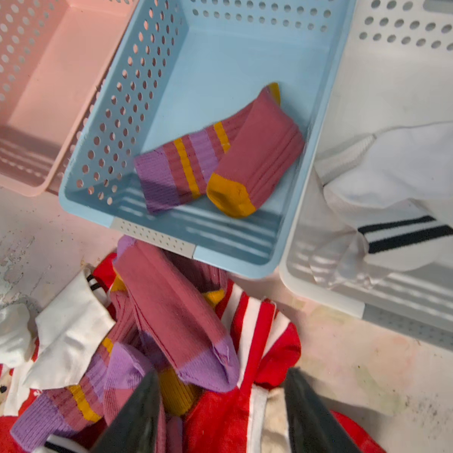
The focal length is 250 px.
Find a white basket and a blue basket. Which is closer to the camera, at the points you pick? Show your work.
White basket: pixel (429, 67), depth ≈ 28.9 cm
Blue basket: pixel (201, 52), depth ≈ 34.3 cm
Depths: 28.9 < 34.3
Answer: white basket
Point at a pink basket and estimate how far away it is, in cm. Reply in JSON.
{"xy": [4, 110], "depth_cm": 36.1}
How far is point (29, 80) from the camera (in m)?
0.376
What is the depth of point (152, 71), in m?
0.308
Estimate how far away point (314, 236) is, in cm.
27.7
